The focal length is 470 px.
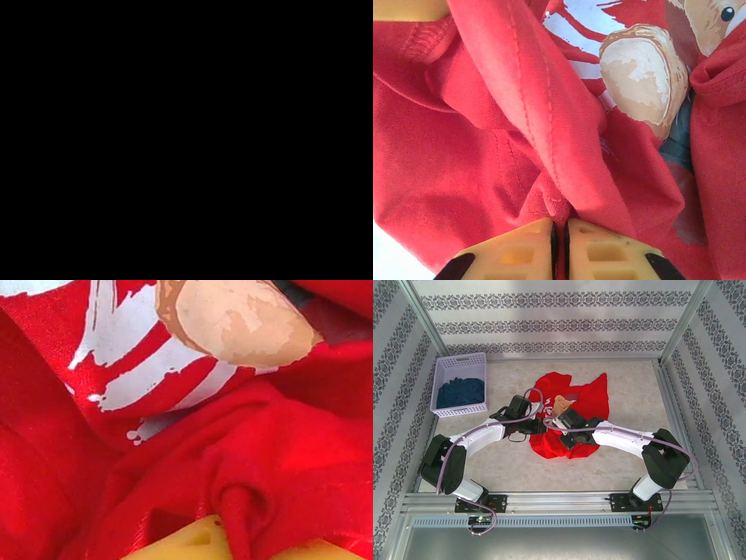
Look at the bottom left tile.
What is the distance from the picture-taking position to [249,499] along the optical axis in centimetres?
8.8

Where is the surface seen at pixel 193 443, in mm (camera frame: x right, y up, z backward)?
(2, -6, -133)

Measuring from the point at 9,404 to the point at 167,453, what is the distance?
51 mm

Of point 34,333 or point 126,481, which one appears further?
point 126,481

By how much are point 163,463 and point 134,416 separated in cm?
1.8

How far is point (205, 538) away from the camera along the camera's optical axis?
8.5 centimetres

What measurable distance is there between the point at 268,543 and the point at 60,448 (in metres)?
0.097

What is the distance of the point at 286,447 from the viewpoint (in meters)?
0.106

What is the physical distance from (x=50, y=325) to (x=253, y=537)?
79 mm

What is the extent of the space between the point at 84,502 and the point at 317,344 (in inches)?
3.75

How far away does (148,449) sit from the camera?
14.9 cm

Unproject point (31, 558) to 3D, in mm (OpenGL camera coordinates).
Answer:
(-48, -43, -156)

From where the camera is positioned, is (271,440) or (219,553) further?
(271,440)

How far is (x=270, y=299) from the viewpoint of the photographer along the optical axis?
0.154 meters

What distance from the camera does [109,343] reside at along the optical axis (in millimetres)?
134

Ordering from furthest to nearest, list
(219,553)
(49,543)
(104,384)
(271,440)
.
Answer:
(49,543)
(104,384)
(271,440)
(219,553)

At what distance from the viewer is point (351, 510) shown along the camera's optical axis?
81 mm

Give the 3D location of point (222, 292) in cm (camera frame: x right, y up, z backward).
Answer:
(1.1, 4.1, -14.7)

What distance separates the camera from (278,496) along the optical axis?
0.089m

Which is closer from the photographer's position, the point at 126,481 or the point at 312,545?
the point at 312,545

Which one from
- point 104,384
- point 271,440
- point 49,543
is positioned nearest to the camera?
point 271,440

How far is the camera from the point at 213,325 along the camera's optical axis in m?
0.145
